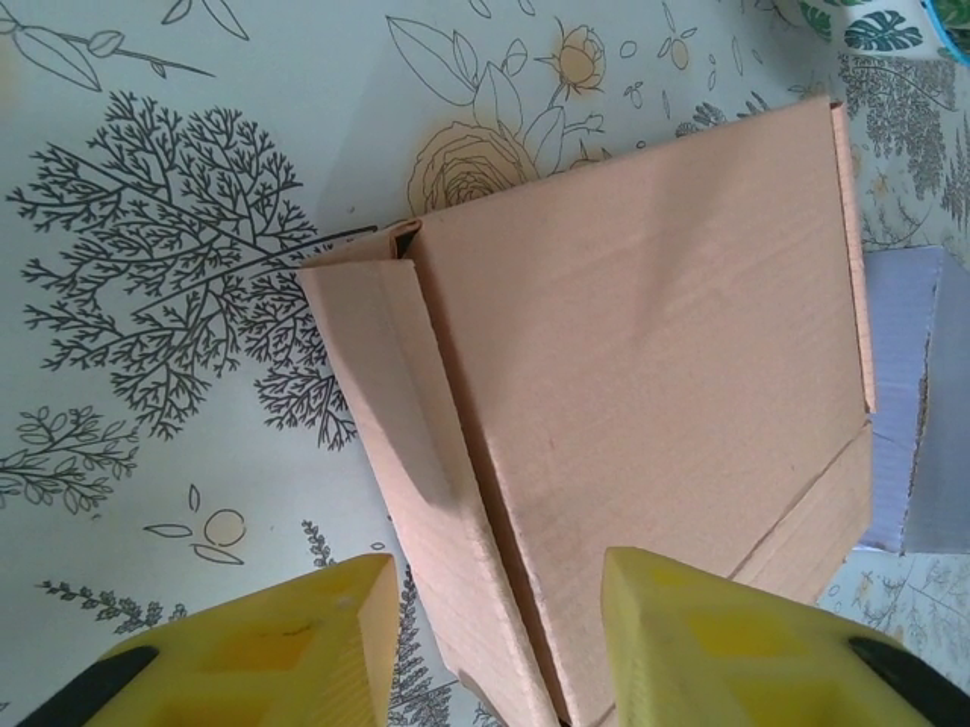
Operator: Is the straight-line distance from the robot's fingertips to the leaf-patterned bowl near x=904, y=29 more than 500 mm?
a. Yes
b. No
Robot: b. No
Operator: Consider the paper box near x=597, y=356. Is the leaf-patterned bowl near x=904, y=29 to its right or its left in the image?
a. left
b. right
Robot: b. right
Operator: For the paper box near x=597, y=356 to reach the leaf-patterned bowl near x=904, y=29, which vertical direction in the image does it need to move?
a. down
b. up
Robot: b. up
Operator: The leaf-patterned bowl near x=904, y=29 doesn't move, so does the paper box near x=597, y=356 have to travel farther from the camera or closer to the camera to get to it?
a. closer
b. farther
Robot: b. farther
